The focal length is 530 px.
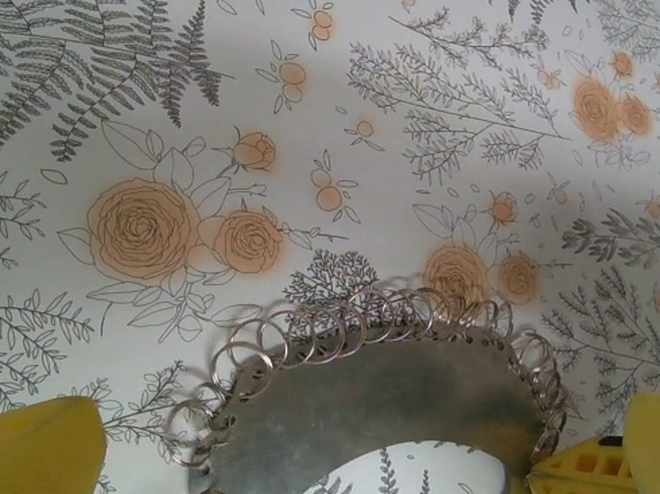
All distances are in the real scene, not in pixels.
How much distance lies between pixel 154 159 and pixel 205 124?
0.088 feet

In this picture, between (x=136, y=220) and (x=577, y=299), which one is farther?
(x=577, y=299)

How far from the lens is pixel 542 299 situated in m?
0.283

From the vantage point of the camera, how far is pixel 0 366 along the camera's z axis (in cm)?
17.7

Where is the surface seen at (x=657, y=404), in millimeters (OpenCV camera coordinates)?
(53, 26, 83)

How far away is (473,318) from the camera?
10.26 inches

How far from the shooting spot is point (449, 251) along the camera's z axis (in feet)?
0.859

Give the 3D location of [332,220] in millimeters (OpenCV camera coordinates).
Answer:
(1, -12, 238)

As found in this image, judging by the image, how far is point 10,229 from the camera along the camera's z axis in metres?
0.185

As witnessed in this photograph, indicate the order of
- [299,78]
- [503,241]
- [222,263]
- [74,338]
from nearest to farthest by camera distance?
[74,338] → [222,263] → [299,78] → [503,241]

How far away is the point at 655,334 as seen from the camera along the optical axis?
317 millimetres

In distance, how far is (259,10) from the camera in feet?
0.793

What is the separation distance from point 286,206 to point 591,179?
206 millimetres

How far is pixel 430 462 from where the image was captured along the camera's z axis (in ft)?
0.775

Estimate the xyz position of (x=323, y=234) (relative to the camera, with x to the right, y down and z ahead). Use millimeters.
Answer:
(-2, -6, 235)

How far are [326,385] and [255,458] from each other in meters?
0.040

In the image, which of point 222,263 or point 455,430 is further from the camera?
point 455,430

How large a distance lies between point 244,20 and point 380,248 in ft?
0.400

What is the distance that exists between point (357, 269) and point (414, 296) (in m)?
0.032

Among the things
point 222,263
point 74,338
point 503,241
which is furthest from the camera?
point 503,241

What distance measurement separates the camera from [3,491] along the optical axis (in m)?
0.073

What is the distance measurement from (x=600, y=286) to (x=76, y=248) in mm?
276

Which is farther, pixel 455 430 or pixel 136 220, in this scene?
pixel 455 430
